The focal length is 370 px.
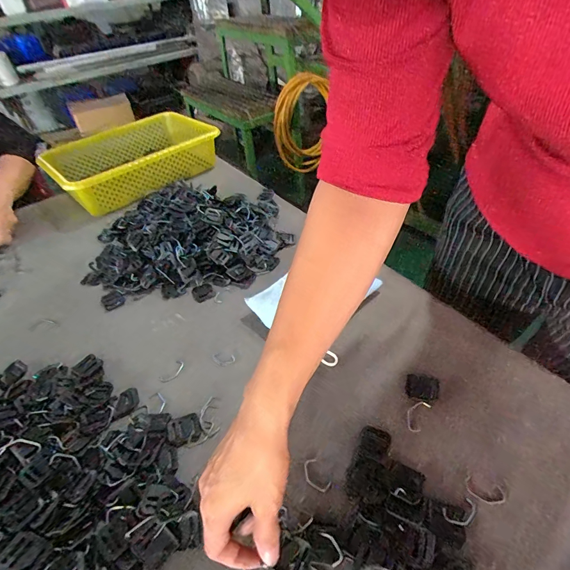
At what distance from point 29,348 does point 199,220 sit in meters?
0.30

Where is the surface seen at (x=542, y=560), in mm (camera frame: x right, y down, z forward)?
(207, 221, 294)

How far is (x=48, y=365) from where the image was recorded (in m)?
0.48

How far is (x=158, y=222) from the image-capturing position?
24.17 inches

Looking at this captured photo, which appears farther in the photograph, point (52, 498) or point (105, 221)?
point (105, 221)

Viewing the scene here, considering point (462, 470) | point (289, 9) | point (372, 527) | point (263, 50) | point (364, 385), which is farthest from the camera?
point (263, 50)

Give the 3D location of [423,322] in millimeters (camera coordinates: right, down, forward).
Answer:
(182, 49, 482)

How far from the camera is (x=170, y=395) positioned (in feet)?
1.43

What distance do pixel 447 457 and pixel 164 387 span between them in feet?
1.05

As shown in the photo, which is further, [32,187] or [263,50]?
[263,50]

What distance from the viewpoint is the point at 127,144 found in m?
0.94

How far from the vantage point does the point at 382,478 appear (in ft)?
1.12

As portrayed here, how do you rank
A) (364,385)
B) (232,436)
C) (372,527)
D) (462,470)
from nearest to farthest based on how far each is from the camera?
(232,436) → (372,527) → (462,470) → (364,385)

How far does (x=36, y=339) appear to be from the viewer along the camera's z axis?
0.51 meters

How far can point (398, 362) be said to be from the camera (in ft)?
1.44

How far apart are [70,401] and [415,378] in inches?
15.77

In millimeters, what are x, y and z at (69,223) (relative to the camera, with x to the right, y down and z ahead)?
(-489, -140, 830)

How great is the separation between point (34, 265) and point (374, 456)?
0.67 meters

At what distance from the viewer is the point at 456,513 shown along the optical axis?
31.8 centimetres

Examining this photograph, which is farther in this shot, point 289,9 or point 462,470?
point 289,9

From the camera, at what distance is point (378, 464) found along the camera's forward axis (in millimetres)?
352

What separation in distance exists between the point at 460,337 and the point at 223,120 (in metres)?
2.33

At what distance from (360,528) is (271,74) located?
230.5 cm
